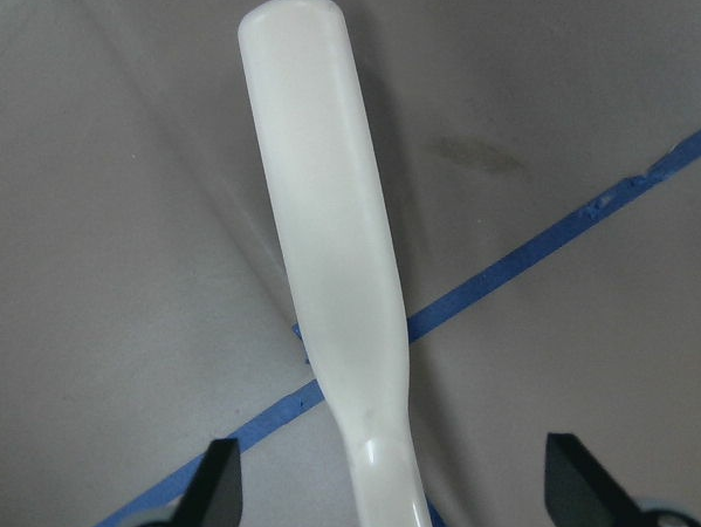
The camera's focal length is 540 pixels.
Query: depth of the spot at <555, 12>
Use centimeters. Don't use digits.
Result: twenty-three centimetres
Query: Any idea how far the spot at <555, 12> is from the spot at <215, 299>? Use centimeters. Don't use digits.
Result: nineteen centimetres
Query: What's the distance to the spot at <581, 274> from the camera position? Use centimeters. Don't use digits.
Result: twenty-three centimetres
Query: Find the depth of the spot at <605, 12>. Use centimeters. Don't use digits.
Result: twenty-three centimetres
